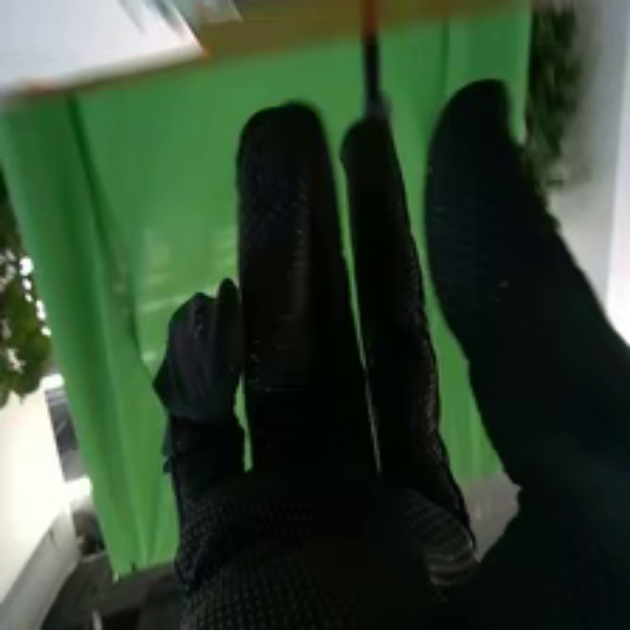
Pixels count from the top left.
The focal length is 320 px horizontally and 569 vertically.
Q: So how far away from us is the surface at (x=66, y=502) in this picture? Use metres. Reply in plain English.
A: In this image, the depth of the surface at (x=66, y=502) is roughly 2.930 metres.
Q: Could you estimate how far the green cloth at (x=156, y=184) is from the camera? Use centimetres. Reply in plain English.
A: Looking through the camera, the green cloth at (x=156, y=184) is about 116.1 centimetres away.
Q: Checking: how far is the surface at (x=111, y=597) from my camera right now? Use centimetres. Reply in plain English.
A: The distance between the lens and the surface at (x=111, y=597) is 249.8 centimetres.
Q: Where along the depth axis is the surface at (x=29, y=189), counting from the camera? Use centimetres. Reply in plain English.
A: Measured from the camera, the surface at (x=29, y=189) is 105.4 centimetres away.
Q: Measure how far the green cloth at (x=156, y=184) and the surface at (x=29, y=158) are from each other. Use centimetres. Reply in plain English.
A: The green cloth at (x=156, y=184) and the surface at (x=29, y=158) sit about 38.0 centimetres from each other.
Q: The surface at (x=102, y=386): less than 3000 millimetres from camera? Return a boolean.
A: True
